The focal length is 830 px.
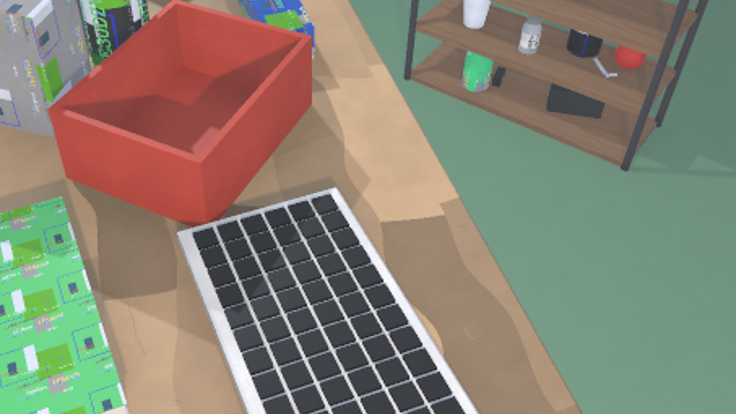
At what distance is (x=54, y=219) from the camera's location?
0.599 metres

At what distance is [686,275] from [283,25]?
4.114 ft

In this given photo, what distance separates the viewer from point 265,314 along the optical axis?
55.7 cm

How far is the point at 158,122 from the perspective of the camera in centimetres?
71.3

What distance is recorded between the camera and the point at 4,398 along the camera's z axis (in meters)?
0.492

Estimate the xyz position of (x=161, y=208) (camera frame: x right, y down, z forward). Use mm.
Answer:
(-160, 2, 632)

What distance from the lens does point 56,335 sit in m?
0.527

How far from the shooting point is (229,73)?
752 mm

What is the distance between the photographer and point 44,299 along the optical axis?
54.7 centimetres

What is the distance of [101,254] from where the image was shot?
1.991 feet

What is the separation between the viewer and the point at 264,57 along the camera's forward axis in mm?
722

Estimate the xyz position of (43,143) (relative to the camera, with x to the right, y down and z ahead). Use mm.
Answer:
(-282, -54, 690)

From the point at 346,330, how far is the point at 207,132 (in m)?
0.246

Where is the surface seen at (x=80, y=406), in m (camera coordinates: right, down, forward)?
(-0.175, 0.122, 0.492)
